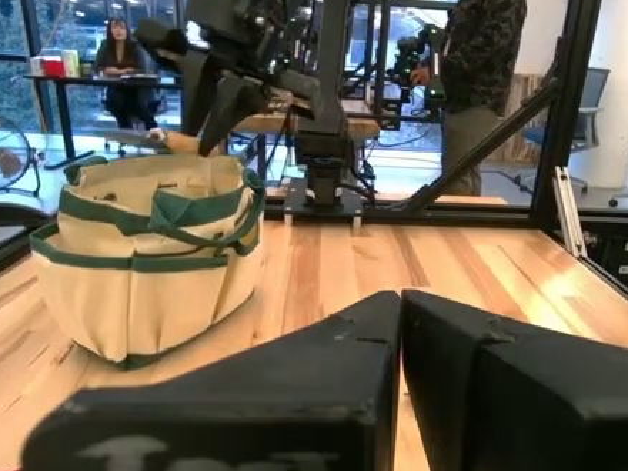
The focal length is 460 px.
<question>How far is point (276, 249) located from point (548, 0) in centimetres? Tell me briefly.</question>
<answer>Roughly 442.8 centimetres in a straight line.</answer>
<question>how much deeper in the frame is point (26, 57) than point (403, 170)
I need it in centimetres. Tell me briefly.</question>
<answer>It's 63.2 centimetres farther away.</answer>
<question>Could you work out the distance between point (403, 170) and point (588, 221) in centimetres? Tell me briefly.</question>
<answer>293.5 centimetres or so.</answer>
